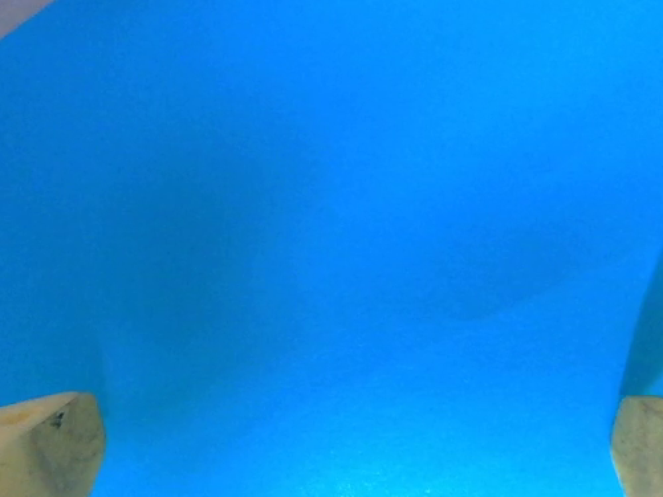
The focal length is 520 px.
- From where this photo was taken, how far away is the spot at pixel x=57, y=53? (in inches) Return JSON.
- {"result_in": 3.2}
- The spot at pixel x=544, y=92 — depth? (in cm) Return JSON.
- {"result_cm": 7.6}
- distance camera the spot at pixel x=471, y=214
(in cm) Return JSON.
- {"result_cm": 8.4}
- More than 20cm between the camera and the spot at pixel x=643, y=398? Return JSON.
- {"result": false}
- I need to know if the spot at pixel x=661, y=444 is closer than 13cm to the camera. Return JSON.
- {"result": true}
